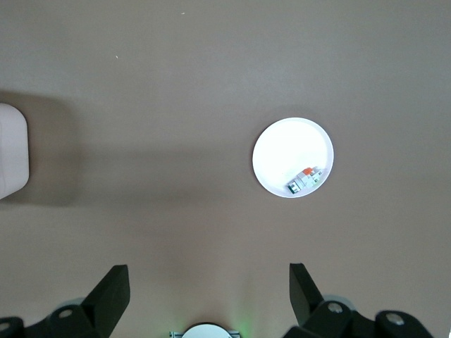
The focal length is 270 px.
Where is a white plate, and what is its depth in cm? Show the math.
Position in the image: (293, 144)
Opposite edges: (293, 117), (293, 197)
Size in pixels = 197 - 117 = 80 px
Real size ≈ 18.2 cm
Depth = focal length * real size / size in pixels = 270 * 18.2 / 80 = 61.4 cm
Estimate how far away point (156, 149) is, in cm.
62.4
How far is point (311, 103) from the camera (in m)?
0.61
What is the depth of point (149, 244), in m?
0.68
